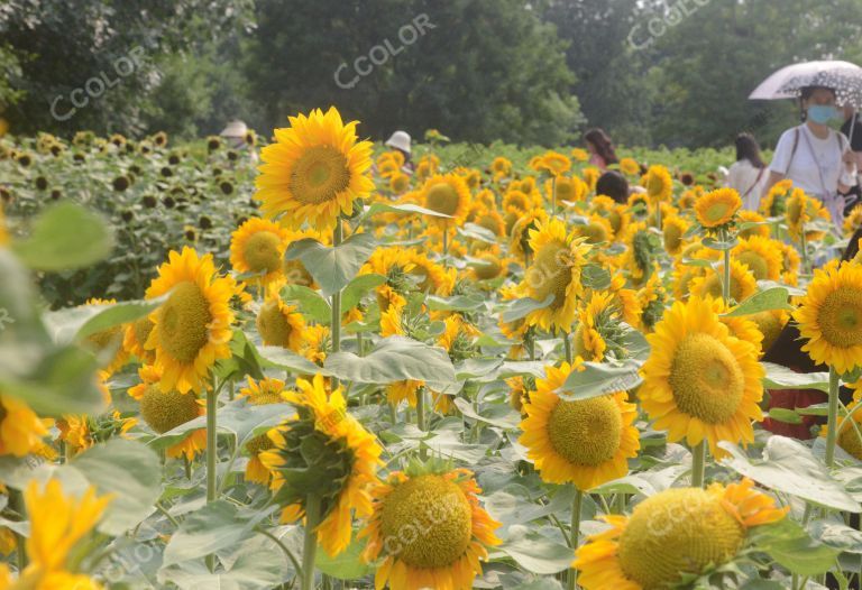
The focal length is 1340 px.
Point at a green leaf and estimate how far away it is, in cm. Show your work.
Location: (791, 472)
Edges: (718, 443), (861, 508)
Apparent span = sqrt((861 - 718)^2 + (508 - 443)^2) = 157 px
Physical span: about 24.0 cm
Depth = focal length * physical span / apparent span = 1340 * 24.0 / 157 = 204.8 cm
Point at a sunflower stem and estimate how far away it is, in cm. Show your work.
Location: (336, 301)
Edges: (333, 390), (340, 218)
Apparent span = sqrt((340 - 333)^2 + (390 - 218)^2) = 172 px
Physical span: about 31.8 cm
Depth = focal length * physical span / apparent span = 1340 * 31.8 / 172 = 247.7 cm
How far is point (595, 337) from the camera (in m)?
2.685
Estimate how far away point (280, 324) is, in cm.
285.8
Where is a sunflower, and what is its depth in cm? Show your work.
Location: (324, 466)
Edges: (311, 380), (338, 553)
Apparent span = sqrt((338 - 311)^2 + (553 - 380)^2) = 175 px
Physical span: about 25.0 cm
Depth = focal length * physical span / apparent span = 1340 * 25.0 / 175 = 191.4 cm
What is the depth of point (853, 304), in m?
2.453
